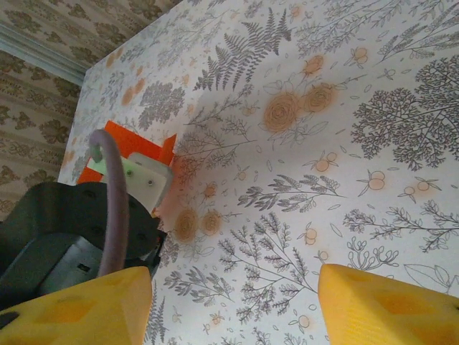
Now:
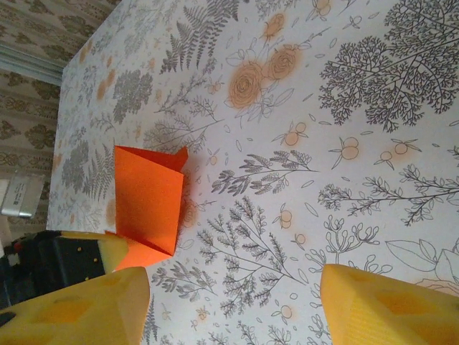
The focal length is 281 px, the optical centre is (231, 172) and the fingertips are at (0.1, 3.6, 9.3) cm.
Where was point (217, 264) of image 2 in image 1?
[236, 272]
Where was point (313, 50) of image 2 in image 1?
[348, 92]
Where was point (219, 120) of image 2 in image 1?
[252, 140]
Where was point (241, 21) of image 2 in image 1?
[281, 55]
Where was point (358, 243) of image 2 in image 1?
[379, 264]
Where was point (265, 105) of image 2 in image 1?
[298, 132]
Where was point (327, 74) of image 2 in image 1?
[360, 114]
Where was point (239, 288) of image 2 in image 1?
[258, 296]
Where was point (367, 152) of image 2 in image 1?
[392, 185]
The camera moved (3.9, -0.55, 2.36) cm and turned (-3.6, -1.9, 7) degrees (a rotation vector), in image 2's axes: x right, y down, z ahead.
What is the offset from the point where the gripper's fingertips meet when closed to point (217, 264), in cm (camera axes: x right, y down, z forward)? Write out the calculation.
Same point in image 1: (236, 272)
Lens distortion: small
Without the rotation = (236, 272) rotated by (3.6, 1.9, -7) degrees = (256, 251)
Disparity in x = 256 - 217 = 39 px
Pixels from centre = 256 - 231 = 25 px
Depth = (focal length * move right - pixels from centre * move ahead) / disparity = (281 * 3.9 - 25 * 2.36) / 39 = (1095.9 - 59) / 39 = 1036.9 / 39 = 26.6 cm
Right of the camera = (x - centre x) * depth / focal length = (217 - 231) * 26.6 / 281 = -1.3 cm
Down from the camera = (y - centre y) * depth / focal length = (264 - 172) * 26.6 / 281 = 8.7 cm
From the fingertips = (right, down, depth) - fingertips = (-1.3, 8.7, 26.6) - (0.1, 3.6, 9.3) = (-1.4, 5.1, 17.3) cm
Between the fingers? no
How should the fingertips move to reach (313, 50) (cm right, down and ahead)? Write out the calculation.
Same point in image 1: (348, 92)
Lens distortion: small
Without the rotation = (348, 92) rotated by (3.6, 1.9, -7) degrees = (350, 56)
Disparity in x = 350 - 313 = 37 px
Pixels from centre = 350 - 231 = 119 px
Depth = (focal length * move right - pixels from centre * move ahead) / disparity = (281 * 3.9 - 119 * 2.36) / 37 = (1095.9 - 280.84) / 37 = 815.06 / 37 = 22.0 cm
Right of the camera = (x - centre x) * depth / focal length = (313 - 231) * 22.0 / 281 = 6.4 cm
Down from the camera = (y - centre y) * depth / focal length = (50 - 172) * 22.0 / 281 = -9.6 cm
From the fingertips = (right, down, depth) - fingertips = (6.4, -9.6, 22.0) - (0.1, 3.6, 9.3) = (6.3, -13.2, 12.7) cm
Between the fingers? no
